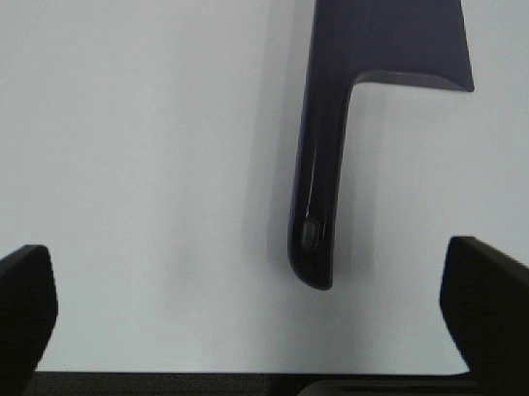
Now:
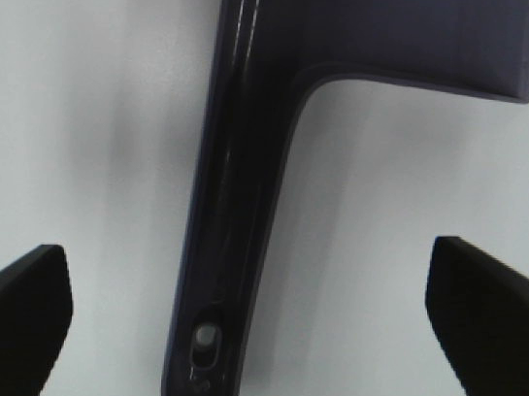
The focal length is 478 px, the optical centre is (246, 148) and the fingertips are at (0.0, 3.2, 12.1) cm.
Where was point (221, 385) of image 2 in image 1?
[322, 255]
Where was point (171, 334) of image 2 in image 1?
[290, 226]
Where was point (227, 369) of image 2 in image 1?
[325, 245]
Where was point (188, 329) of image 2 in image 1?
[300, 224]
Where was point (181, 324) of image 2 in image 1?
[296, 220]
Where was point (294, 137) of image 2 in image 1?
[348, 115]
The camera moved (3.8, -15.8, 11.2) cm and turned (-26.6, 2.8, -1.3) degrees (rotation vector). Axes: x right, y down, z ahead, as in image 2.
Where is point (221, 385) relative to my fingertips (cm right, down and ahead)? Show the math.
Match in image 1: (322, 255)
Lens distortion: small
Without the rotation = (322, 255) rotated by (26.6, -2.8, 1.3) degrees = (298, 30)
Shift in y = 30 − 385 = -355 px
Pixels from centre = 30 − 148 = -118 px
Depth = (focal length × move down − pixels from centre × move ahead) / shift = (478 × (-15.8) − (-118) × 11.2) / (-355) = (-7552.4 − (-1321.6)) / (-355) = -6230.8 / (-355) = 17.6 cm
Right of the camera = (x − centre x) × depth / focal length = (221 − 246) × 17.6 / 478 = -0.9 cm
Down from the camera = (y − centre y) × depth / focal length = (385 − 148) × 17.6 / 478 = 8.7 cm
From the fingertips = (right, down, depth) − fingertips = (-0.9, 8.7, 17.6) − (0.0, 3.2, 12.1) = (-0.9, 5.5, 5.5) cm
Between the fingers? no
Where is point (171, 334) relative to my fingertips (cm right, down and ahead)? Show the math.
Match in image 1: (290, 226)
Lens distortion: small
Without the rotation = (290, 226) rotated by (26.6, -2.8, 1.3) degrees = (268, 0)
Shift in y = 0 − 334 = -334 px
Pixels from centre = 0 − 148 = -148 px
Depth = (focal length × move down − pixels from centre × move ahead) / shift = (478 × (-15.8) − (-148) × 11.2) / (-334) = (-7552.4 − (-1657.6)) / (-334) = -5894.8 / (-334) = 17.6 cm
Right of the camera = (x − centre x) × depth / focal length = (171 − 246) × 17.6 / 478 = -2.8 cm
Down from the camera = (y − centre y) × depth / focal length = (334 − 148) × 17.6 / 478 = 6.8 cm
From the fingertips = (right, down, depth) − fingertips = (-2.8, 6.8, 17.6) − (0.0, 3.2, 12.1) = (-2.8, 3.6, 5.5) cm
Between the fingers? no
